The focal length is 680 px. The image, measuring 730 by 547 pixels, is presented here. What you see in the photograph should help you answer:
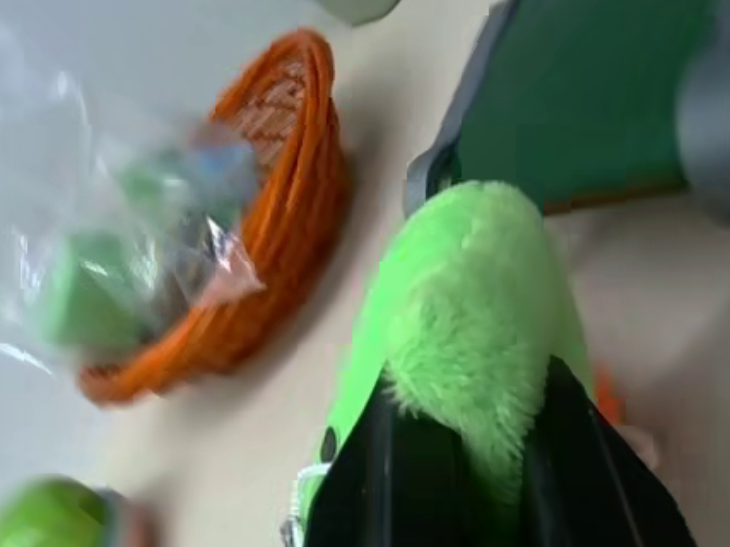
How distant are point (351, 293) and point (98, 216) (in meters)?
0.149

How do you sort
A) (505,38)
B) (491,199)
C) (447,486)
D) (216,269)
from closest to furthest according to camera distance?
(447,486), (491,199), (505,38), (216,269)

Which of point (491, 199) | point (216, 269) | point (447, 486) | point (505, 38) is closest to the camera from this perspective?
point (447, 486)

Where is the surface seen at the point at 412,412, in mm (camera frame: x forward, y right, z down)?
(68, 5, 14)

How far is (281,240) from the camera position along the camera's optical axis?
359 mm

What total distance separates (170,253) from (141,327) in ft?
0.159

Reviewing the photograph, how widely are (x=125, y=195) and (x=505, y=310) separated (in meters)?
0.361

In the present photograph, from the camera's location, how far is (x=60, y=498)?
14.87 inches

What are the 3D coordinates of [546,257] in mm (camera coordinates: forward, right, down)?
(84, 23, -2)

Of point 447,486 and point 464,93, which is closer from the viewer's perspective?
point 447,486

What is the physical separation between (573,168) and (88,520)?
33.2 centimetres

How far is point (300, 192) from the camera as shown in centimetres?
36.5

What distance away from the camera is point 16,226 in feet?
1.293

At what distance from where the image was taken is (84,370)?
16.20 inches

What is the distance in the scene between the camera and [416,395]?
6.7cm

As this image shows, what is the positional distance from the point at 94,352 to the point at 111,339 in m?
0.017

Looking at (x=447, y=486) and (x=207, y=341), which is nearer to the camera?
(x=447, y=486)

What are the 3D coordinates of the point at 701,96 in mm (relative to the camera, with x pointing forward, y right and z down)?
(132, 67, -35)

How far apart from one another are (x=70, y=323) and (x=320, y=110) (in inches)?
7.33

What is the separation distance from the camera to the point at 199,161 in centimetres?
42.1

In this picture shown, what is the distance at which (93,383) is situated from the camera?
1.288 feet

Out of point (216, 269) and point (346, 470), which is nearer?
point (346, 470)

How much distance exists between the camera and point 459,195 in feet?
0.300
